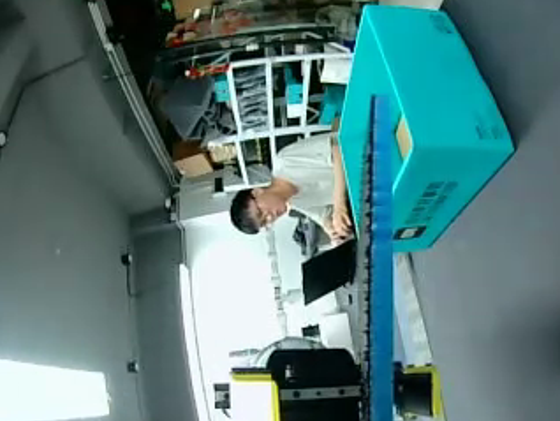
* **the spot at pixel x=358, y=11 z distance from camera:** 126 in
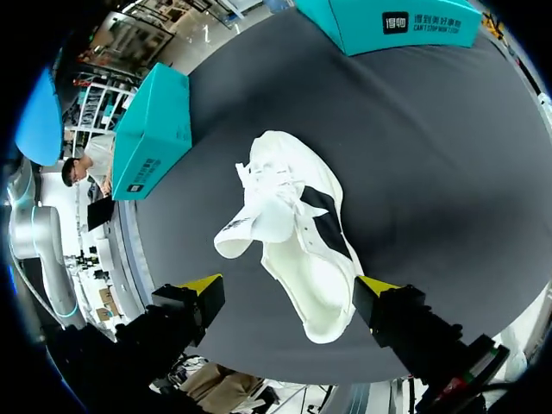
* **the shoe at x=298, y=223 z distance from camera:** 7 in
